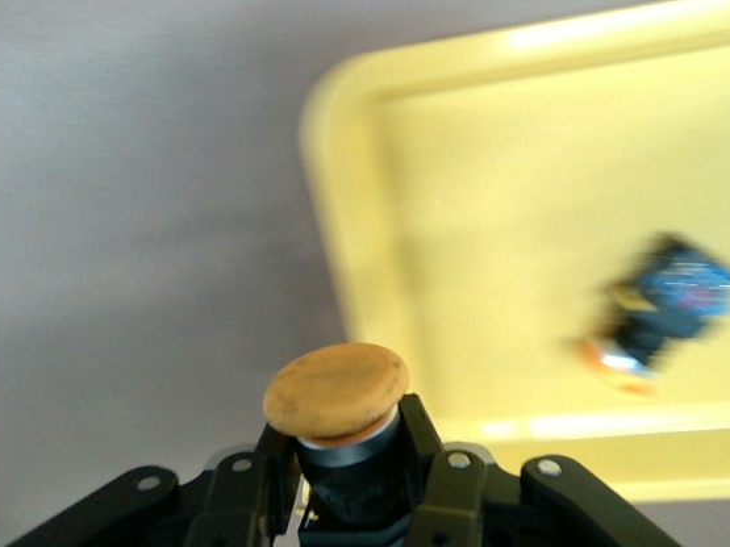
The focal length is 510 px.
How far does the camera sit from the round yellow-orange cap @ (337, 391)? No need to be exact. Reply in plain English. The round yellow-orange cap @ (337, 391) appears at a camera distance of 13 cm.
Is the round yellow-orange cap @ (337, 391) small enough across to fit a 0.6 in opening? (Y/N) N
